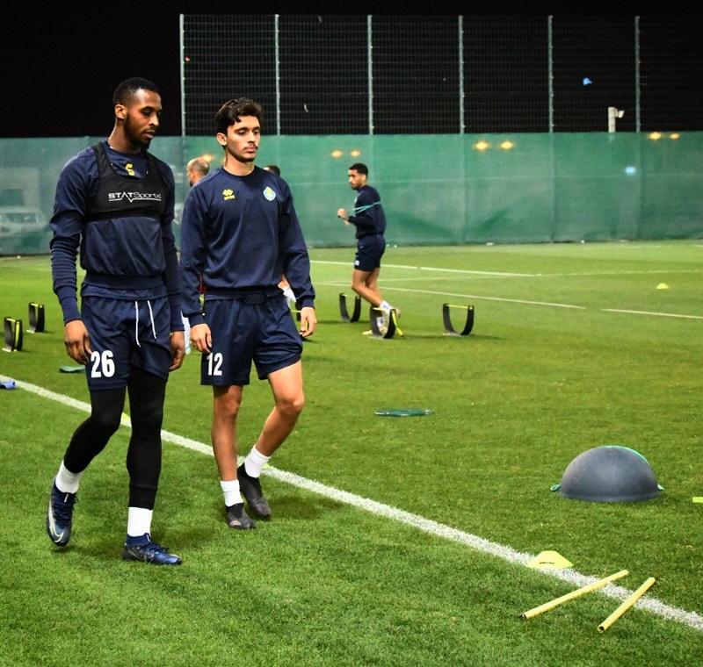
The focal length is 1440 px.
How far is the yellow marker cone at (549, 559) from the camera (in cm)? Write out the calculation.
Edge pixels: (526, 564), (572, 564)
True size ≈ 19.9 cm
Size in pixels = 572 - 526 = 46 px
Depth = focal length * true size / size in pixels = 1440 * 19.9 / 46 = 623.0 cm
